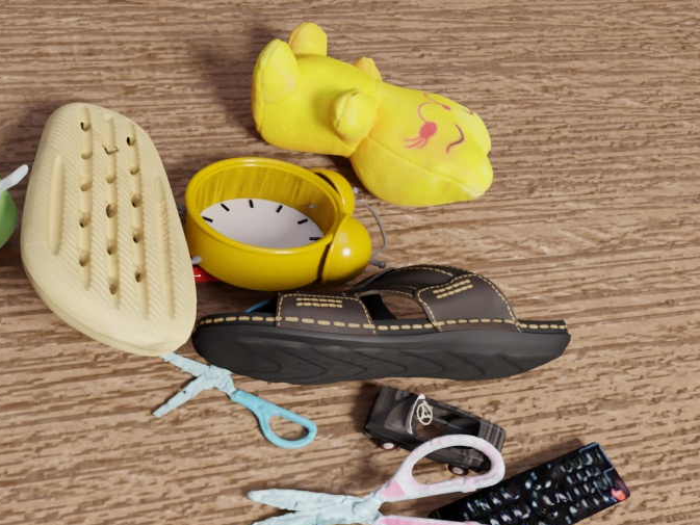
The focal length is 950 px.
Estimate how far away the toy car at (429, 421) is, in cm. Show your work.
Edge pixels: (373, 402), (502, 447)
Actual size: about 9.3 cm
Size in the image = sqrt((502 - 373)^2 + (447 - 402)^2) = 137 px
Depth = focal length * actual size / size in the image = 950 * 9.3 / 137 = 64.5 cm
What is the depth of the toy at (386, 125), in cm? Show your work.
Edge pixels: (256, 62), (488, 189)
Actual size: about 20.3 cm
Size in the image = sqrt((488 - 256)^2 + (189 - 62)^2) = 264 px
Depth = focal length * actual size / size in the image = 950 * 20.3 / 264 = 73.0 cm
